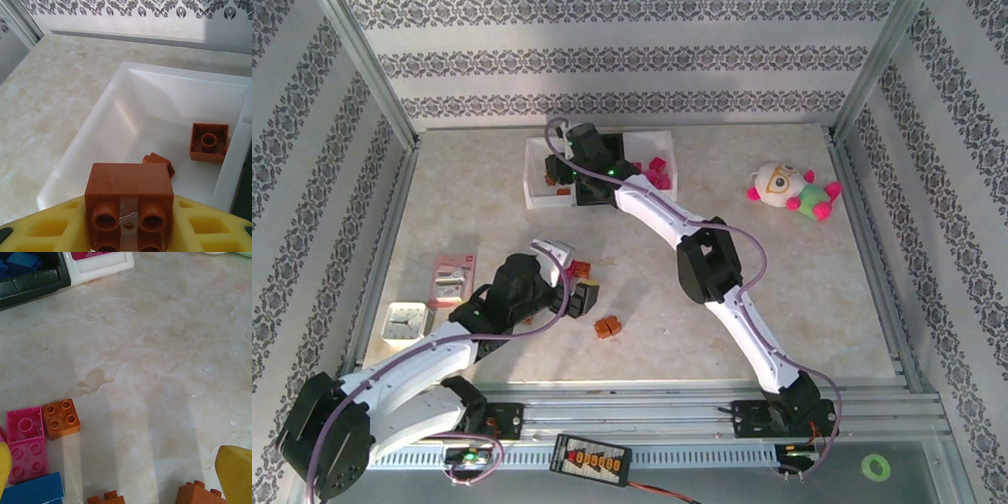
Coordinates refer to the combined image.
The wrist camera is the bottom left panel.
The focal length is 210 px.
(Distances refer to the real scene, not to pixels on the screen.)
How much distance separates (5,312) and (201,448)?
1.015 feet

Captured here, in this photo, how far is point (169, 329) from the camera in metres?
0.325

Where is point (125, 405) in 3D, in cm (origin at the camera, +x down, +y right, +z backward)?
(3.2, -0.1, -24.3)

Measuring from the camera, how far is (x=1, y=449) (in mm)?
84

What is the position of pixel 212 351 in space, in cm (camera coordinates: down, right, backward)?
(-3.9, 12.9, -31.8)

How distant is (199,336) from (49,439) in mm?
263

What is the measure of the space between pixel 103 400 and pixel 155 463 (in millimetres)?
88

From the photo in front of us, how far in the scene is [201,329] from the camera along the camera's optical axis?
33.9 centimetres

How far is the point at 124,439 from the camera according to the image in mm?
221

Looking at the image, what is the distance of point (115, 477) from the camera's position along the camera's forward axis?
7.84 inches

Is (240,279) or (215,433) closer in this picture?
(215,433)

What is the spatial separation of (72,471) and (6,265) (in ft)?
0.953

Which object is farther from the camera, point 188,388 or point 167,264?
point 167,264

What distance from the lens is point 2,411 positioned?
8.21 inches

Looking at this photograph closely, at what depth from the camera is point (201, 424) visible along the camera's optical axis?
9.84 inches

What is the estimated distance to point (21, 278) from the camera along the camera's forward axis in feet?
0.846

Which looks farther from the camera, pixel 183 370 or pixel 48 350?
pixel 183 370
